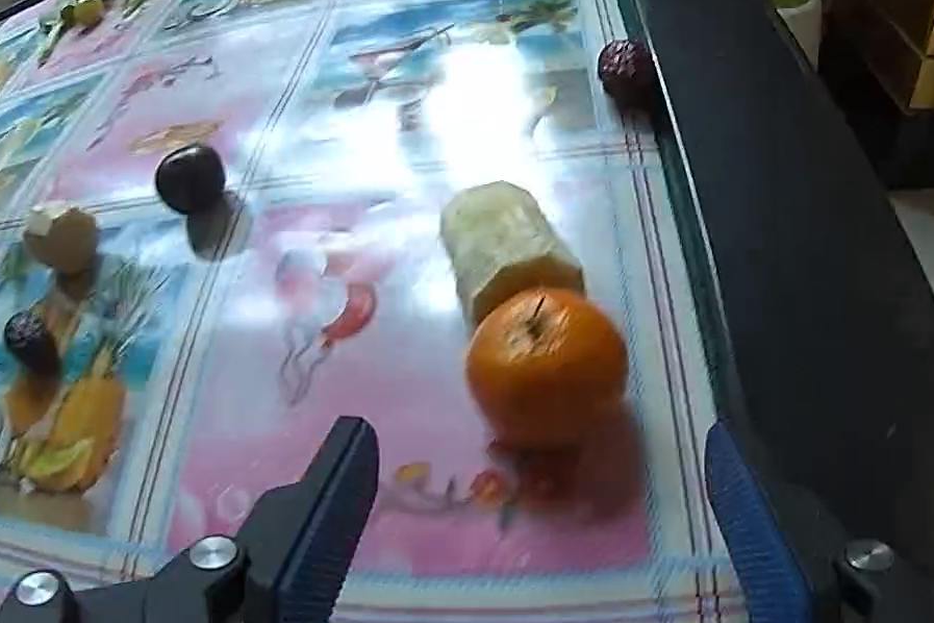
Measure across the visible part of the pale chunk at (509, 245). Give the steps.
Physical span ≈ 2.9 cm
Opposite edges: (450, 266), (556, 229)
Span in the image = √((556 − 450)² + (266 − 229)²) = 112 px
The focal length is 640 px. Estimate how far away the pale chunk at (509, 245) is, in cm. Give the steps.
Distance from the camera = focal length × physical span / span in the image = 640 × 2.9 / 112 = 16.6 cm
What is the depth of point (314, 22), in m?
0.317
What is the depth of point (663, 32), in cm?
25.4
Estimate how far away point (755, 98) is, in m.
0.222
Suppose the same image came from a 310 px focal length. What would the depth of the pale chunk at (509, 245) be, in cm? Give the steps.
Distance from the camera = focal length × physical span / span in the image = 310 × 2.9 / 112 = 8.0 cm
